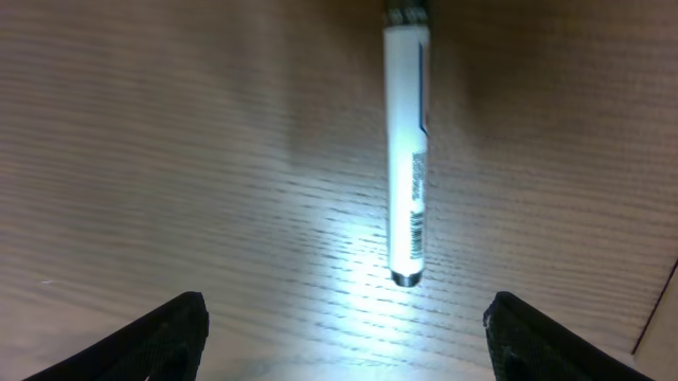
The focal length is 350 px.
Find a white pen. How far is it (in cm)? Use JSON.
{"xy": [406, 148], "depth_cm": 12.2}
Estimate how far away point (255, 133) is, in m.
0.142
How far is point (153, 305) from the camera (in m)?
0.181
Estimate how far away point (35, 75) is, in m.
0.141
